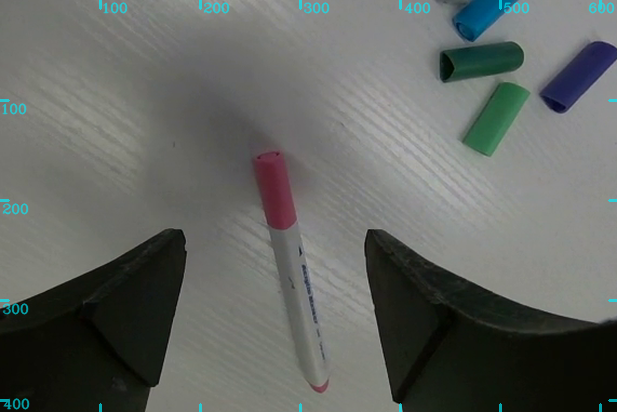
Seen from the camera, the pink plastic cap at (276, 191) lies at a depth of 170 mm.
